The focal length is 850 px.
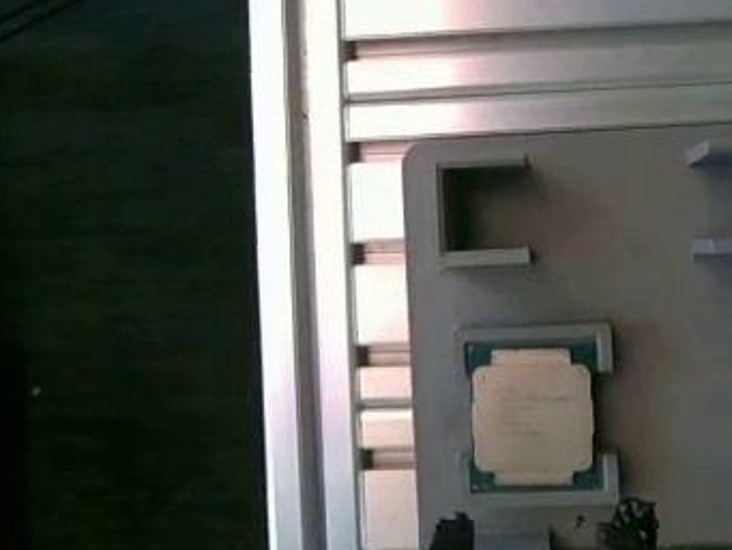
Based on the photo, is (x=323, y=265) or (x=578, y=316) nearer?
(x=578, y=316)

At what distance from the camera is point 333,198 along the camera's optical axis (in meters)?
0.337

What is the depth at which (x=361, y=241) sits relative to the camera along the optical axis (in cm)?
33.7

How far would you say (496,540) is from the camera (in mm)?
315

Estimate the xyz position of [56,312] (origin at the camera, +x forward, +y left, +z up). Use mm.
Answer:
(1281, 434, -51)

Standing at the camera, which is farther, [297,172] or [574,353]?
[297,172]

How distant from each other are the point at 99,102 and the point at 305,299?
39.90 inches

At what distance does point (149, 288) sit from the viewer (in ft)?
4.103

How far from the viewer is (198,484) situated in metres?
1.243

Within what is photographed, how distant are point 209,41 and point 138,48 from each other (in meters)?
0.105

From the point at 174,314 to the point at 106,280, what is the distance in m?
0.113

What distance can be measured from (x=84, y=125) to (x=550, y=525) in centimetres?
110.0

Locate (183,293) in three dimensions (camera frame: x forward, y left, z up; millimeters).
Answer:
(1240, 251, -24)

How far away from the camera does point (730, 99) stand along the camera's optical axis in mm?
306

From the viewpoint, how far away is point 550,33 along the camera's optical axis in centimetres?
31.9

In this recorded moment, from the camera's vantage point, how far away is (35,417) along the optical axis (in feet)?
4.241

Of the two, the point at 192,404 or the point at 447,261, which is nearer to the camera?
the point at 447,261

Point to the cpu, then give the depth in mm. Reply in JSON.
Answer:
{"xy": [533, 415], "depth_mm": 304}
